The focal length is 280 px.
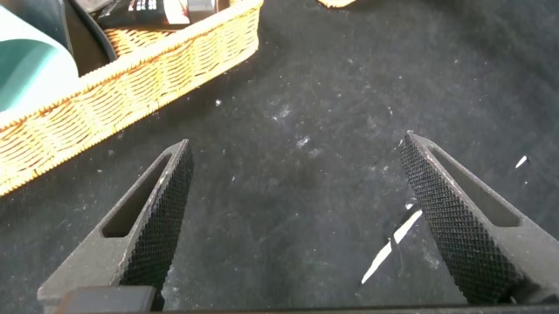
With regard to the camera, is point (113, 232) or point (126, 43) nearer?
point (113, 232)

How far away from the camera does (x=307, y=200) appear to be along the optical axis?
23.9cm

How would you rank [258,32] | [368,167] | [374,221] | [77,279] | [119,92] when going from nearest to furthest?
[77,279] < [119,92] < [374,221] < [368,167] < [258,32]

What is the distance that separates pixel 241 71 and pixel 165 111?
85 mm

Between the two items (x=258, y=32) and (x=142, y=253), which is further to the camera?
(x=258, y=32)

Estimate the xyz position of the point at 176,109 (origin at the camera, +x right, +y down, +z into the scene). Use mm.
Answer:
(-89, -43, 258)

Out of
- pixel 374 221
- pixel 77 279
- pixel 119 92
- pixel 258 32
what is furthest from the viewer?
pixel 258 32

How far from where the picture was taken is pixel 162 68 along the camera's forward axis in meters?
0.226

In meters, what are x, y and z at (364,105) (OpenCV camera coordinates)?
(0.092, -0.052, 0.287)

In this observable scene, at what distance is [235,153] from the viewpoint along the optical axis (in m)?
0.249

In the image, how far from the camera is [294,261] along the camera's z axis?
218 mm

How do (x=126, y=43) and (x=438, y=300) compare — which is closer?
(x=438, y=300)

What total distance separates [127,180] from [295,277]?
0.154 meters

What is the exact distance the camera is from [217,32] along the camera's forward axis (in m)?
0.238

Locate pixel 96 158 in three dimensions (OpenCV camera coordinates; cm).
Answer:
(-14.6, 0.2, 23.1)

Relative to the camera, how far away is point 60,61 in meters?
0.220

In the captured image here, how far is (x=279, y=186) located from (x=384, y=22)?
254 mm

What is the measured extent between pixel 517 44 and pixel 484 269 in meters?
0.431

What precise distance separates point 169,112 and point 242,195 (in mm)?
102

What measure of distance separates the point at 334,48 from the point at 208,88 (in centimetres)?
14.9

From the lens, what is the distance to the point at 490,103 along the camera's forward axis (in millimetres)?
316

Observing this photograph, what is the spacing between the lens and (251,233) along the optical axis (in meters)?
0.223

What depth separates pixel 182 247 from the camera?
212mm
